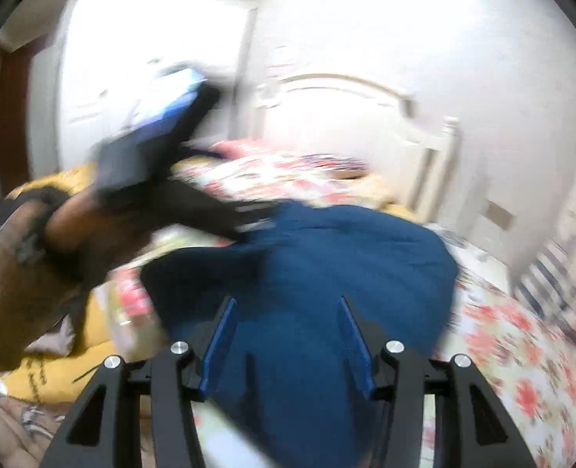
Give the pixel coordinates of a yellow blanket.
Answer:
(48,375)

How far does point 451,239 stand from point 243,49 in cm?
235.1

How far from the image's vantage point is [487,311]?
341mm

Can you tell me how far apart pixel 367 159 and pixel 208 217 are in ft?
4.331

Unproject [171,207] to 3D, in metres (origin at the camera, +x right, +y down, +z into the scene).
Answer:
(-0.066, -0.016, 0.124)

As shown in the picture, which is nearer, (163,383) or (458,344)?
(163,383)

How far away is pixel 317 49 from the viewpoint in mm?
1305

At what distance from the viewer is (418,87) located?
968 millimetres

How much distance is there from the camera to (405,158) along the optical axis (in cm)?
111.7

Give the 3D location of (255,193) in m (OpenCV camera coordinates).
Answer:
(-0.074, -0.093, 0.538)

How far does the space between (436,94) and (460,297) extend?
3.576 ft

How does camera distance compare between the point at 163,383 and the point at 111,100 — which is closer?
the point at 163,383

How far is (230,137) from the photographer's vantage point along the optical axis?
226.7 cm

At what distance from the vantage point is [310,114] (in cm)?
147.4

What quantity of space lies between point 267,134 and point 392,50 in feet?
3.833

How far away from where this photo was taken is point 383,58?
1036mm

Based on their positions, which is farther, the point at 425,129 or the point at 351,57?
the point at 351,57

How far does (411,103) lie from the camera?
1.031 m
